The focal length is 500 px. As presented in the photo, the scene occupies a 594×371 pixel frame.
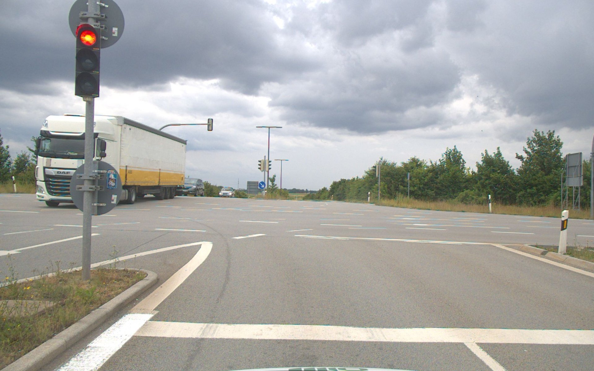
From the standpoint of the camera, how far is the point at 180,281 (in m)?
7.41

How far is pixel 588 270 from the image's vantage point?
9.32m

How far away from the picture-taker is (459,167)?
46.1m

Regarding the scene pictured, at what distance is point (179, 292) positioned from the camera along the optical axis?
22.2 feet

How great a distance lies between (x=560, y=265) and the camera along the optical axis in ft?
32.6

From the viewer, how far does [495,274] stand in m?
8.77

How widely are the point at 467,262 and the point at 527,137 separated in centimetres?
3689

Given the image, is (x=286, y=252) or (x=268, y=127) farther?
(x=268, y=127)

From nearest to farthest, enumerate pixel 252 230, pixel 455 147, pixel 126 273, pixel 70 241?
pixel 126 273, pixel 70 241, pixel 252 230, pixel 455 147

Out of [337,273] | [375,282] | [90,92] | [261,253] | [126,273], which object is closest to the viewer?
[90,92]

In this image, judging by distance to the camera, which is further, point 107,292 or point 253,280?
point 253,280

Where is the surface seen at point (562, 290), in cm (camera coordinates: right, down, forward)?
(389, 154, 745)

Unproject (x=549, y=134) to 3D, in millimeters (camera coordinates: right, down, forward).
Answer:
(21391, -3957, 43097)

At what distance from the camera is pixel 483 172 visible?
4481 centimetres

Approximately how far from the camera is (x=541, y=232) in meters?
17.6

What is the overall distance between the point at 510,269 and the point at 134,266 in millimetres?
6787

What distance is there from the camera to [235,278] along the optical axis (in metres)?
7.88

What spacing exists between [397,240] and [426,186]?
3499 centimetres

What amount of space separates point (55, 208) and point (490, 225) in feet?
59.1

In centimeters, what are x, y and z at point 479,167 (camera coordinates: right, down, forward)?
(1625, -130, 4559)

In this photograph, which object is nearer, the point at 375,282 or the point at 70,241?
the point at 375,282

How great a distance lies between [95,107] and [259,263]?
12.9 feet

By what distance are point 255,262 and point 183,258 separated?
1.34 meters
